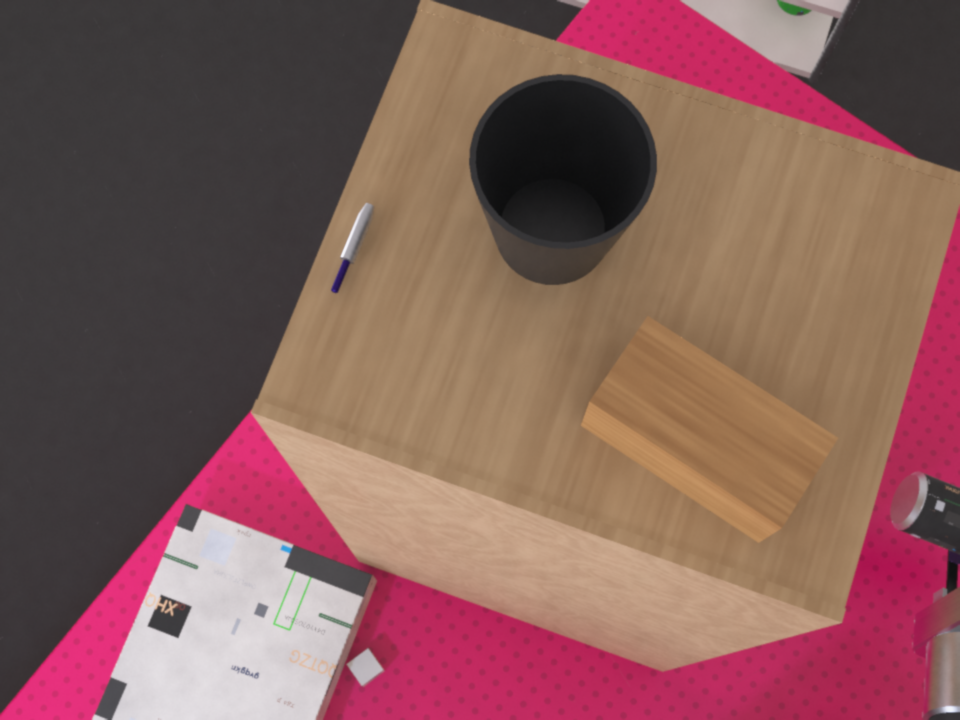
Prompt: i need the depth for the cup @ (x=561, y=174)
Use m.
Response: 0.70 meters

Prompt: Let me know the depth of the plug @ (x=354, y=243). Use m.
Response: 0.69 meters

Prompt: I'd like to know the distance between the spot at (x=246, y=693) and the spot at (x=67, y=612). Use m.
Response: 0.83 meters

Prompt: Is it the block @ (x=707, y=431) or the spot at (x=14, y=610) that's closer to the camera?
Response: the block @ (x=707, y=431)

Prompt: Give me the range from the camera to the spot at (x=406, y=7). Use m.
Response: 2.19 meters

Prompt: Depth of the spot at (x=167, y=302) from the viewer (m)?
Response: 2.06 meters

